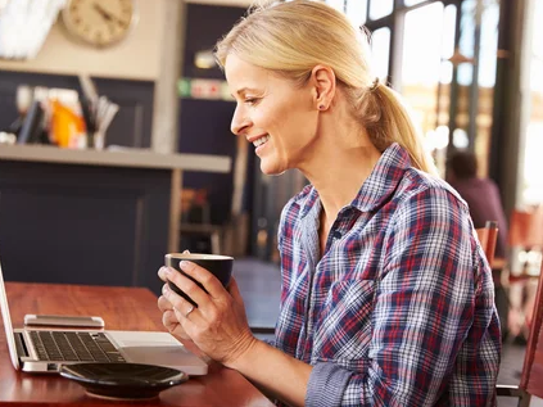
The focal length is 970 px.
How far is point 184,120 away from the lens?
13.7m

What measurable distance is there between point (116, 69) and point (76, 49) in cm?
37

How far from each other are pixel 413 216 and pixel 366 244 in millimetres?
108

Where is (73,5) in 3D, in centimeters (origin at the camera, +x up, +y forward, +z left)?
(165, 799, 165)

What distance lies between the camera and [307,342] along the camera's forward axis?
1.52m

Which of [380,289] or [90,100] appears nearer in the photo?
[380,289]

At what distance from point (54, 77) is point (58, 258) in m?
4.00

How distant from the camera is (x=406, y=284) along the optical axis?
1296 millimetres

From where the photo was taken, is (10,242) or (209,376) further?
(10,242)

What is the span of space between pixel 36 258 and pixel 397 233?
3098 millimetres

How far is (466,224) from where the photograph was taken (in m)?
1.37

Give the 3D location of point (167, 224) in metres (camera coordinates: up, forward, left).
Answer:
(-0.09, 4.34, 0.47)

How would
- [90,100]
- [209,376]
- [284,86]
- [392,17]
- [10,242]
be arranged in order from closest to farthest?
[209,376] → [284,86] → [10,242] → [90,100] → [392,17]

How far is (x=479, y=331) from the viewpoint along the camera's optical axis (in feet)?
4.68

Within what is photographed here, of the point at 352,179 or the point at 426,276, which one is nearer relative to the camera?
the point at 426,276

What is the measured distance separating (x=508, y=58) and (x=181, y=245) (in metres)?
6.01

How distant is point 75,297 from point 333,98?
77 cm

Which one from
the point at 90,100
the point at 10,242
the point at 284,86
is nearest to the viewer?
the point at 284,86

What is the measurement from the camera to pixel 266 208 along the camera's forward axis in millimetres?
13352

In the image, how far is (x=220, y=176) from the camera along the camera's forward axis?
13822 millimetres

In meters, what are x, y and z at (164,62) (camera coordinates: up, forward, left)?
(1.05, 7.16, 0.79)

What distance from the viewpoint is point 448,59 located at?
685 centimetres

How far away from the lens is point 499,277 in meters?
6.32
